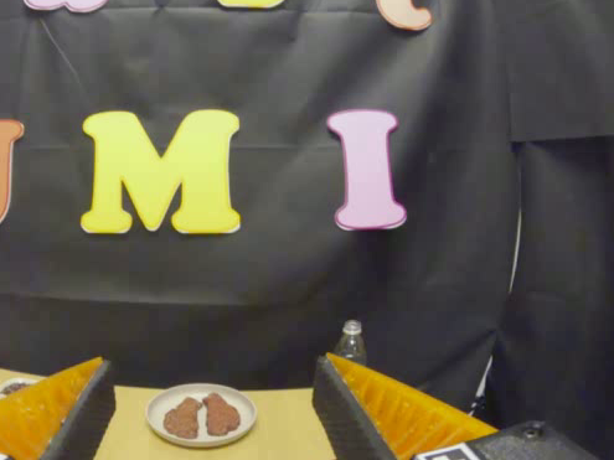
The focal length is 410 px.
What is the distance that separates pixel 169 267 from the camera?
802mm

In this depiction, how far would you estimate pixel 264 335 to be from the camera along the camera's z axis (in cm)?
85.7

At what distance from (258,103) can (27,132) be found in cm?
53.8

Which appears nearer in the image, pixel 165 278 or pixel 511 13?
pixel 165 278

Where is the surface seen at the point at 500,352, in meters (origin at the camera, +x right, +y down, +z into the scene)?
(0.567, 0.386, 0.976)

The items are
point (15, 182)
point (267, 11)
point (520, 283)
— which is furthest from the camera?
point (520, 283)

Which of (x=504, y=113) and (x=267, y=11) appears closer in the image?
(x=267, y=11)

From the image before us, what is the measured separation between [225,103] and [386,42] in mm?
477

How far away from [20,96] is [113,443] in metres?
0.86

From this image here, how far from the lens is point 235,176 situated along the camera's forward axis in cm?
84.2

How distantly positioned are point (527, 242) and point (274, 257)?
2.223 feet

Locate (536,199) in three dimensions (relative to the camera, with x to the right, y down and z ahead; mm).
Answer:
(621, -80, 923)

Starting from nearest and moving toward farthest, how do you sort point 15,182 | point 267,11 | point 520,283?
point 15,182
point 267,11
point 520,283

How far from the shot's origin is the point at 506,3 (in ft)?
3.03

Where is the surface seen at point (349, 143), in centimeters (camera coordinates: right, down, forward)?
(10.2, -22.1, 88.7)

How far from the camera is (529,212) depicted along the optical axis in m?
0.95

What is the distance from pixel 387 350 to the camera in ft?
3.06

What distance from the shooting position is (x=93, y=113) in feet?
2.47

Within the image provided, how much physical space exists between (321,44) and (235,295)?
2.332ft

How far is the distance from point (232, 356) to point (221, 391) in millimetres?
141

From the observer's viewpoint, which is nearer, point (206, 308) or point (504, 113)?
point (206, 308)

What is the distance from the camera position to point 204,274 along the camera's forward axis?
820 millimetres

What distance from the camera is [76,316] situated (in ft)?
2.45
